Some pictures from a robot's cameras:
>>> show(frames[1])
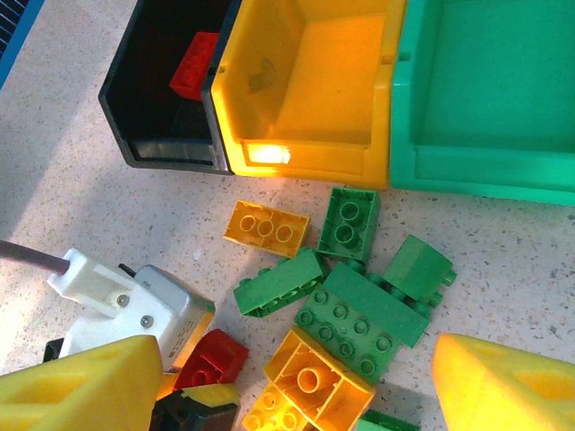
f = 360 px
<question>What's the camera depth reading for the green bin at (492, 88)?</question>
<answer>Roughly 25.1 cm.</answer>
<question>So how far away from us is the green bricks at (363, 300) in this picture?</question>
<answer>Roughly 21.3 cm.</answer>
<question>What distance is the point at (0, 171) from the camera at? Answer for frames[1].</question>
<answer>Roughly 47.8 cm.</answer>
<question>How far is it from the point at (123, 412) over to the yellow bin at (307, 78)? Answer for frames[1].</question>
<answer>Roughly 29.6 cm.</answer>
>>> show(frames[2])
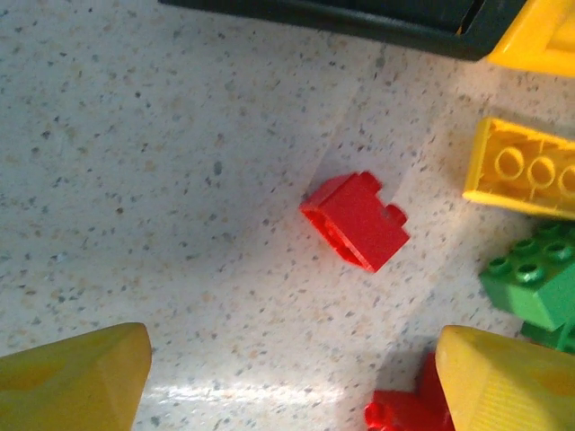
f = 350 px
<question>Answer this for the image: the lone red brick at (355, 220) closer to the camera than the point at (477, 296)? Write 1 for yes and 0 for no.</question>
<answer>1</answer>
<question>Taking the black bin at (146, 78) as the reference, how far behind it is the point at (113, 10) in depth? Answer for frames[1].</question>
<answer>Roughly 15.8 cm.</answer>
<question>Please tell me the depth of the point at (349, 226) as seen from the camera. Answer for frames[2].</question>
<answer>Roughly 12.1 cm.</answer>
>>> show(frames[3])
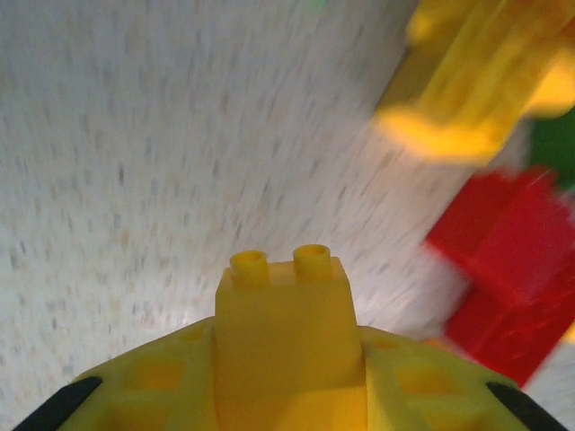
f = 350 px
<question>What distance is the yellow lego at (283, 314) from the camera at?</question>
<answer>Roughly 7.7 cm.</answer>
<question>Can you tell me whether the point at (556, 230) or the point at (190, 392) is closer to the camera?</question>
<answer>The point at (190, 392).</answer>
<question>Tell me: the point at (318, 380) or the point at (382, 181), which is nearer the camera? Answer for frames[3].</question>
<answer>The point at (318, 380).</answer>
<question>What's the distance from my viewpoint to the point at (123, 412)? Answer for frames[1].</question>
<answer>Roughly 7.4 cm.</answer>
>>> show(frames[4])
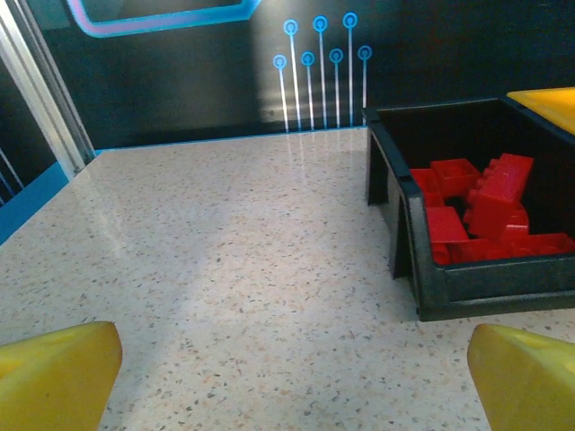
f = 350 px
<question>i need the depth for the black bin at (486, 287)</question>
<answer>Roughly 18.2 cm.</answer>
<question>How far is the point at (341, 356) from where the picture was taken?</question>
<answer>Roughly 19.9 cm.</answer>
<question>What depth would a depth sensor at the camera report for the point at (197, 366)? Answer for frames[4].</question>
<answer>Roughly 20.3 cm.</answer>
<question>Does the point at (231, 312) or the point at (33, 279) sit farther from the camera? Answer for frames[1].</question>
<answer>The point at (33, 279).</answer>
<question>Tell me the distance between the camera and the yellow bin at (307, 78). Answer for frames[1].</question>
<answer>Roughly 31.7 cm.</answer>
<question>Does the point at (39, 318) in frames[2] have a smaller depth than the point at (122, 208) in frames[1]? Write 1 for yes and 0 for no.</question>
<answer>1</answer>
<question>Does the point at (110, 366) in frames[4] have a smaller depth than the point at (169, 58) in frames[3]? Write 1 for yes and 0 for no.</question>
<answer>1</answer>
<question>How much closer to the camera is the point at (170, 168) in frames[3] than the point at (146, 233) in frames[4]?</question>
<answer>18.7 cm.</answer>
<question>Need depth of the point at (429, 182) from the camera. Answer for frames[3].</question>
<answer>Roughly 14.6 cm.</answer>
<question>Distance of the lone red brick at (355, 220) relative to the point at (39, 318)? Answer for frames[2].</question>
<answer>Roughly 12.4 cm.</answer>
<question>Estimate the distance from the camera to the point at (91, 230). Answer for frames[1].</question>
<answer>Roughly 37.3 cm.</answer>
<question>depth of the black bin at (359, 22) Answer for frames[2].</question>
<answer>Roughly 12.0 cm.</answer>
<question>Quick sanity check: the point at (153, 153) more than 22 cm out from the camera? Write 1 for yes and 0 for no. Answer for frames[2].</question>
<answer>0</answer>
